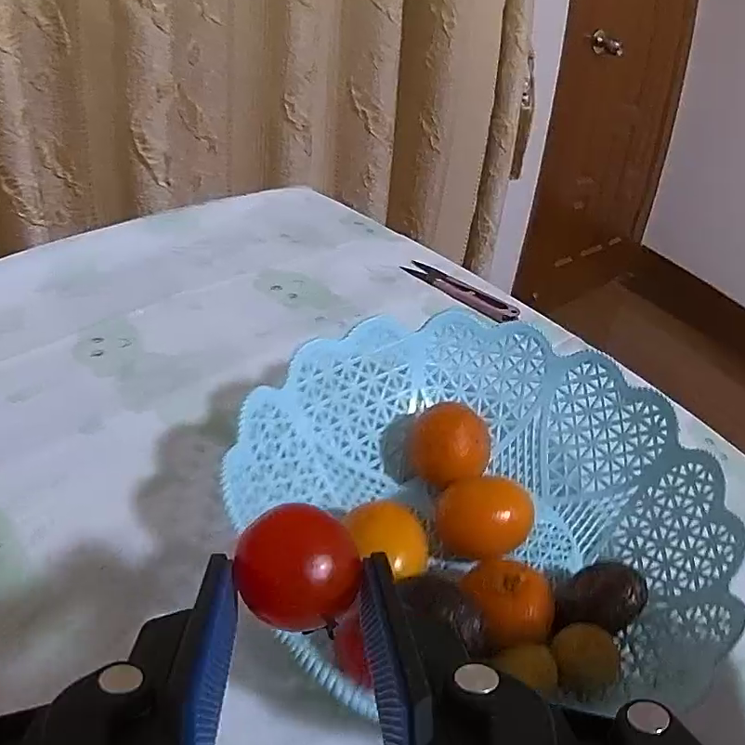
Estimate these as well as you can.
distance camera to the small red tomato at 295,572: 0.11 m
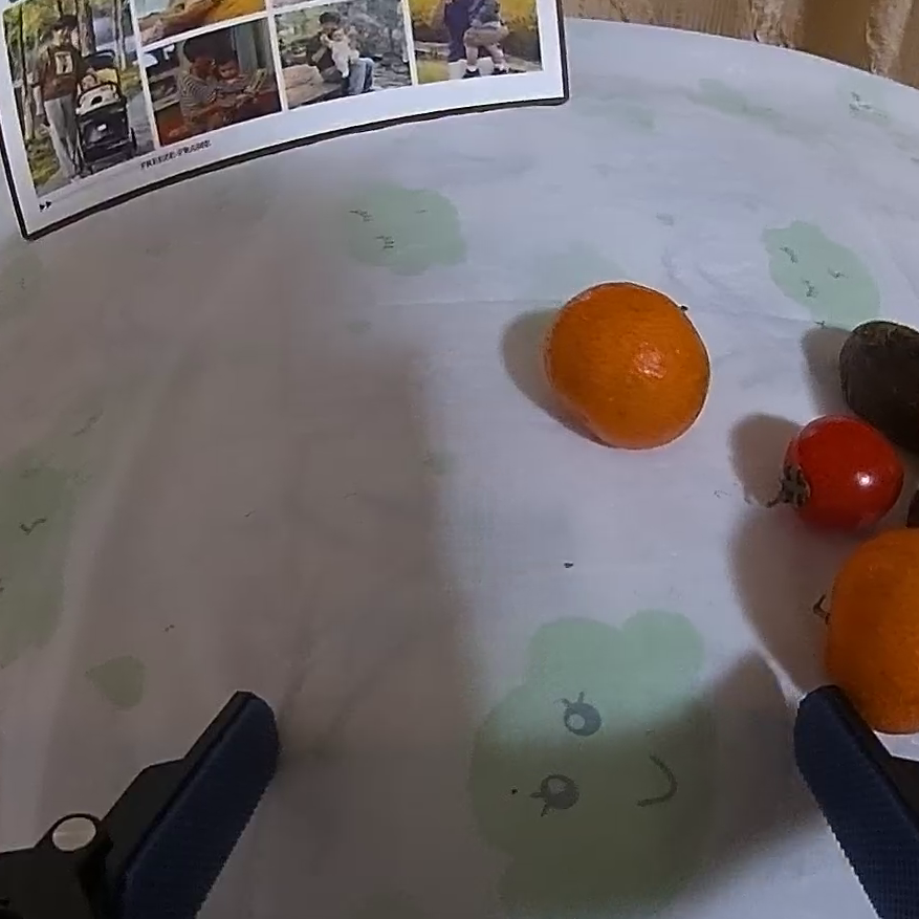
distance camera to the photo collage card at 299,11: 0.22 m
